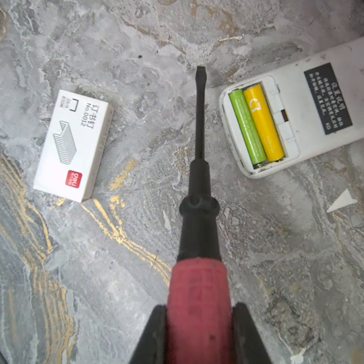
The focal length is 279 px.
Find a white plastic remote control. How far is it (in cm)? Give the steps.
Pixel: (331, 107)
Edges: (303, 59), (336, 147)
Apparent size = √((336 − 303)² + (147 − 59)²) = 94 px
True size ≈ 5.3 cm
Distance = focal length × true size ÷ apparent size = 279 × 5.3 ÷ 94 = 15.7 cm
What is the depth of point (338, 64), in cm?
16.8
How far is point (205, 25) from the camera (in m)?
0.18
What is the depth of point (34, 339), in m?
0.17
